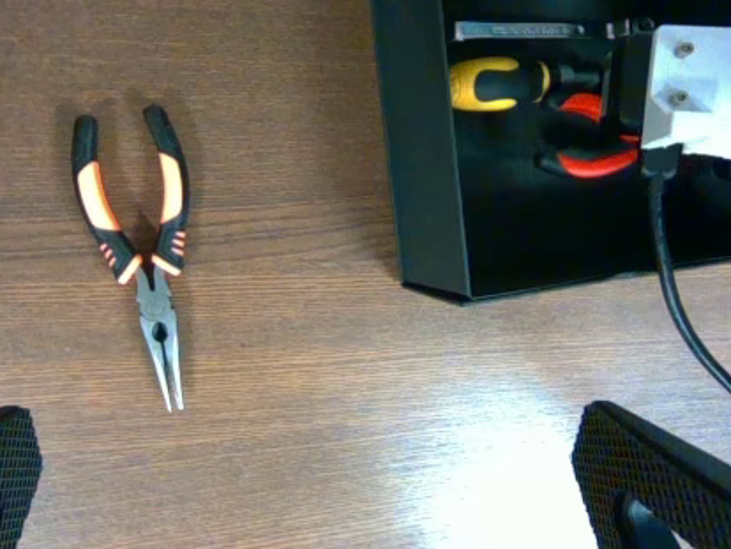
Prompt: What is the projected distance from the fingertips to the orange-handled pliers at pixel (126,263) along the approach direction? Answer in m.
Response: 0.190 metres

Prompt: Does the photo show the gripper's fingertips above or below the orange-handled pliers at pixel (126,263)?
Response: below

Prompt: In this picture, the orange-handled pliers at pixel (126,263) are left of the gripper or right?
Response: left

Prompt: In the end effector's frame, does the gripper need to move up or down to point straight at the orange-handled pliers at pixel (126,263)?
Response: down

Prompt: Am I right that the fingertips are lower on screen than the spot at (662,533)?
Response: no

